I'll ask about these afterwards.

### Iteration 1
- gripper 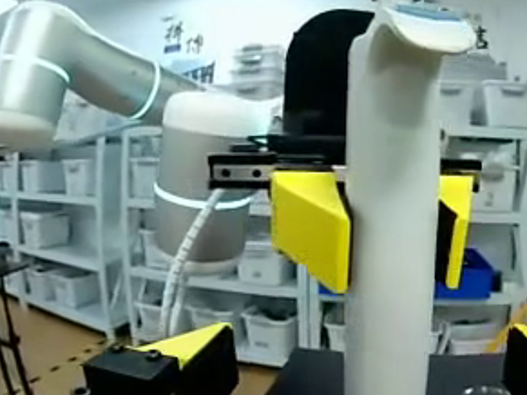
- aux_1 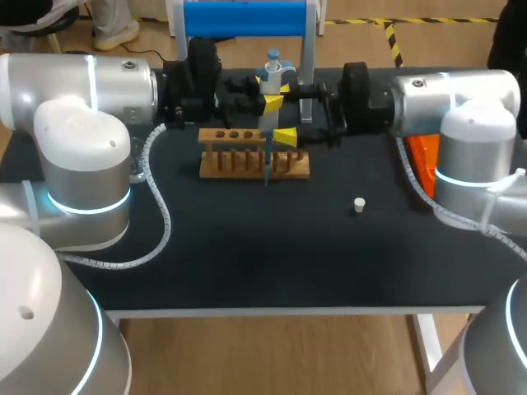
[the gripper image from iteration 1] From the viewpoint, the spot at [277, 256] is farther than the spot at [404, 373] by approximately 181 cm.
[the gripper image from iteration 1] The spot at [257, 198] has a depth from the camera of 200 cm.

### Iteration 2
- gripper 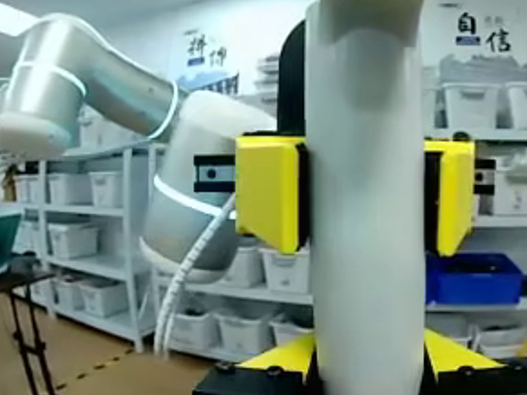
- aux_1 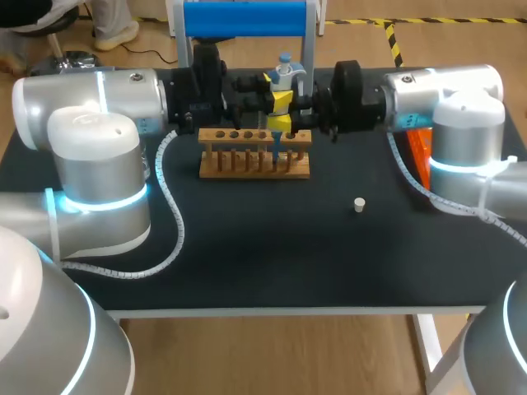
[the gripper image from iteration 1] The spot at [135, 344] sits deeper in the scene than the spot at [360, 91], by 222 cm.
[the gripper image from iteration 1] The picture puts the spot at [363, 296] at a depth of 9 cm.
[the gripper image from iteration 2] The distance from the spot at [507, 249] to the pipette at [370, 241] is 234 cm.
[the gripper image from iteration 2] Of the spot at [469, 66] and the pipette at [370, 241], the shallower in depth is the pipette at [370, 241].
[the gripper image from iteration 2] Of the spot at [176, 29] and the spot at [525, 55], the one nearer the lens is the spot at [525, 55].
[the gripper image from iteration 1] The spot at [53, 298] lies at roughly 275 cm from the camera.
